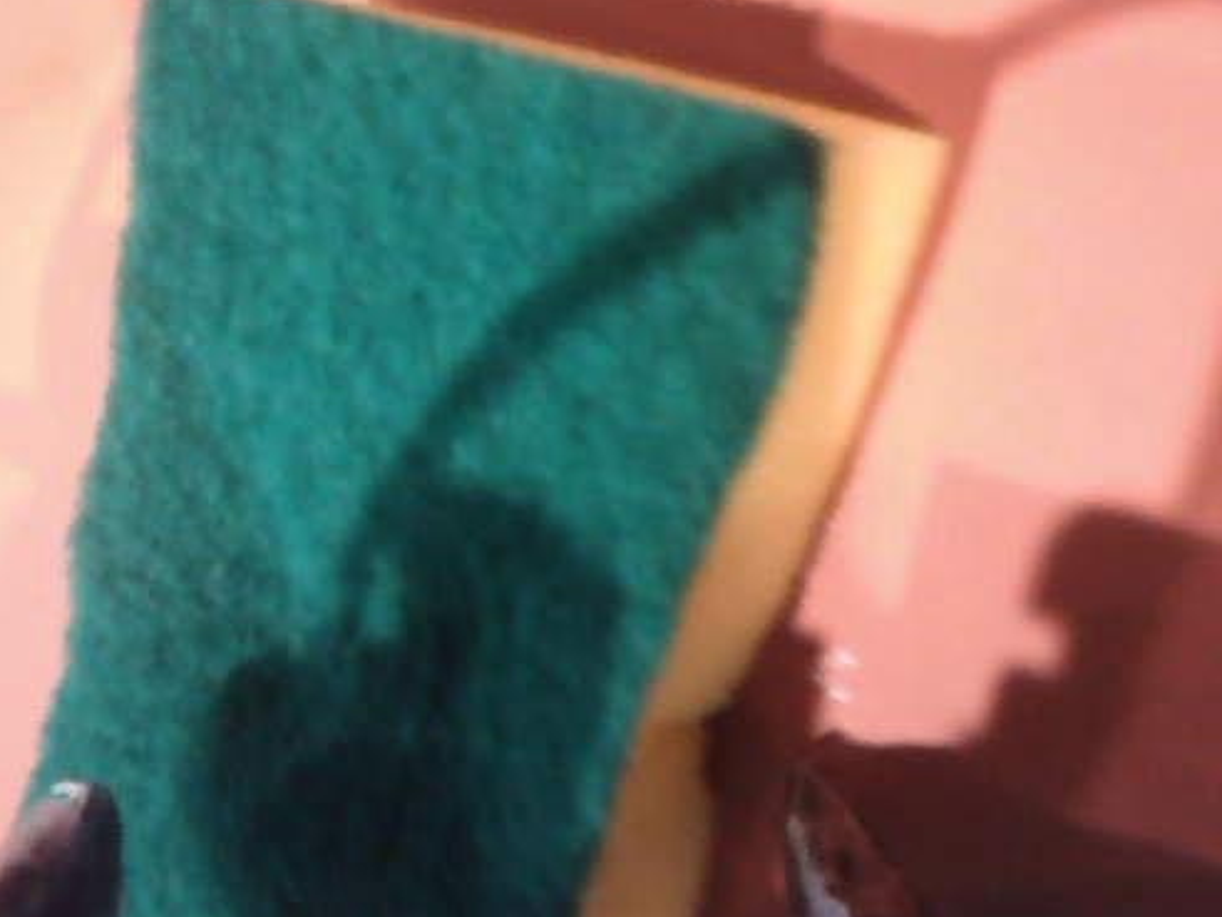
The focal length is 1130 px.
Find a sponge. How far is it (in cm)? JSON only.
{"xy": [450, 470], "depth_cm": 9.3}
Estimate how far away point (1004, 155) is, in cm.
9.4
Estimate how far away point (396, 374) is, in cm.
9.5
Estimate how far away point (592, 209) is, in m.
0.085
